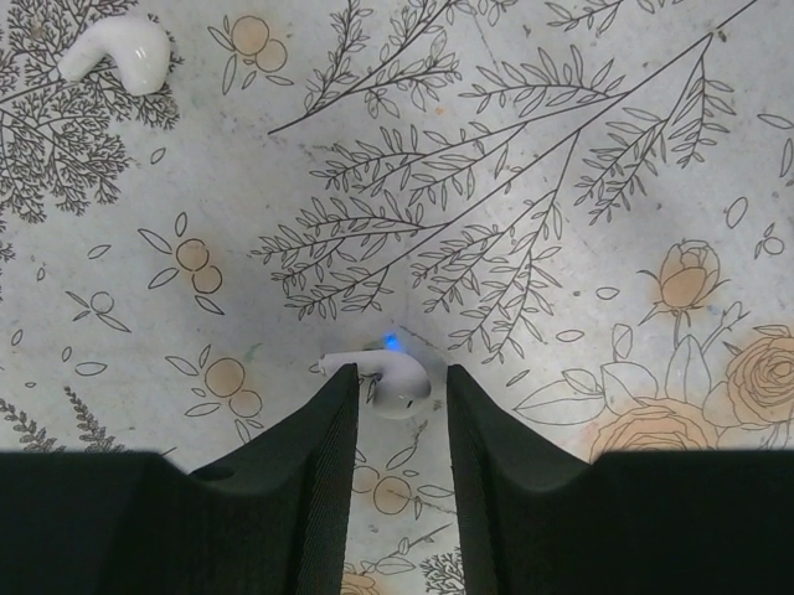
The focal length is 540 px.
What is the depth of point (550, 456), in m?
0.083
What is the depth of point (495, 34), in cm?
13.6
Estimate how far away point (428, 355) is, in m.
0.153
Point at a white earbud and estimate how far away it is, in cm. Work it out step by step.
Location: (127, 37)
Endpoints: (75, 42), (169, 64)
Span in pixels = √((169 − 75)² + (64 − 42)²) = 97 px
Actual span ≈ 2.3 cm
Depth = focal length × actual span / span in pixels = 540 × 2.3 / 97 = 12.8 cm
